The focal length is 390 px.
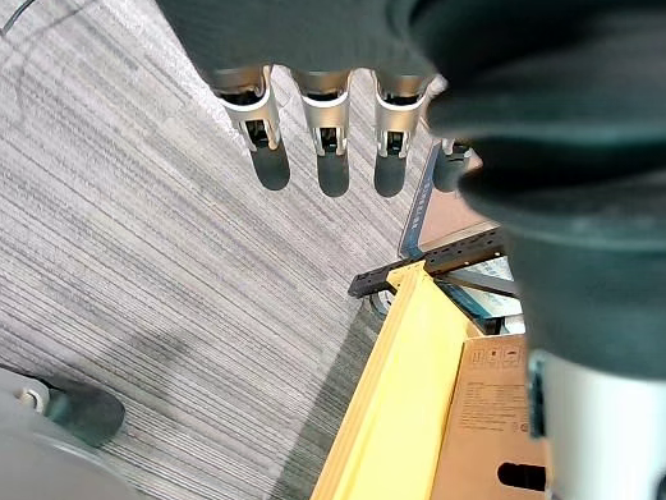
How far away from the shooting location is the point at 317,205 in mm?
793

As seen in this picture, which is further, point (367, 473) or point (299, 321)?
point (299, 321)

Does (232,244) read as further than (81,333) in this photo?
Yes

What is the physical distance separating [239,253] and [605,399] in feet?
2.115

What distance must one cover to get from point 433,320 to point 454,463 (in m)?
0.212

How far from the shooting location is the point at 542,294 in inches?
2.40

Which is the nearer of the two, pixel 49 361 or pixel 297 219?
pixel 49 361

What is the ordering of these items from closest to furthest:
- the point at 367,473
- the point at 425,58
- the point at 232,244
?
the point at 425,58
the point at 367,473
the point at 232,244

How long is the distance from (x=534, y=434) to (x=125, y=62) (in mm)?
750

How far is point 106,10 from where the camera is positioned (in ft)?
2.126

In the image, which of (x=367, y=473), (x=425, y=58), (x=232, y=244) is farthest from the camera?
(x=232, y=244)

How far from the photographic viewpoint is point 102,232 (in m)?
0.572

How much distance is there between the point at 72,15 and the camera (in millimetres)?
616

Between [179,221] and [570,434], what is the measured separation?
24.99 inches

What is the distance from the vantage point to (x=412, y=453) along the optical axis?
528 mm

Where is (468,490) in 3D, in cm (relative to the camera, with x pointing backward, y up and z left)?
(-48.2, -31.0, -17.5)

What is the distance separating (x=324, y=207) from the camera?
2.628 feet

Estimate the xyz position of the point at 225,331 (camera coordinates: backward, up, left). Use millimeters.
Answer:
(-630, -130, 167)

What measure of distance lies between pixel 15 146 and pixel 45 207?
8.6 cm

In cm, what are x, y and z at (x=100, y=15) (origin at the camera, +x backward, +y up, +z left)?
(-63.9, 36.0, 35.6)

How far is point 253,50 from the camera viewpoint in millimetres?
76

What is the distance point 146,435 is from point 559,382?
0.602m

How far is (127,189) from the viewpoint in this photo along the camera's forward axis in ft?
1.970
